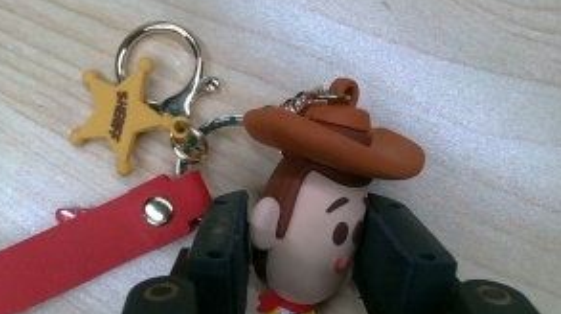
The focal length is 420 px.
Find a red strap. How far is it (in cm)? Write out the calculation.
Location: (8, 282)
Opposite edges: (17, 244), (42, 299)
Span in the image = √((42 - 17)² + (299 - 244)²) = 60 px
Actual span ≈ 1.5 cm
Distance from the camera = focal length · actual span / span in the image = 420 · 1.5 / 60 = 10.5 cm
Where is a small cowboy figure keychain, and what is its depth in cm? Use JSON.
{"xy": [341, 152], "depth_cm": 7.6}
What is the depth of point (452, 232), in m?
0.112
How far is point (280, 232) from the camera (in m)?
0.086
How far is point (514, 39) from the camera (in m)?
0.110
